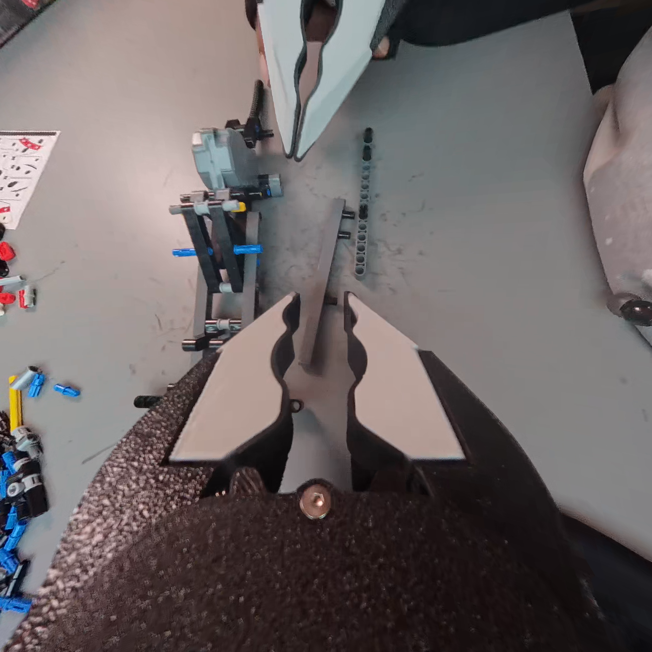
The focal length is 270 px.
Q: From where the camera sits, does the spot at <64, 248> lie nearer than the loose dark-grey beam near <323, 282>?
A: no
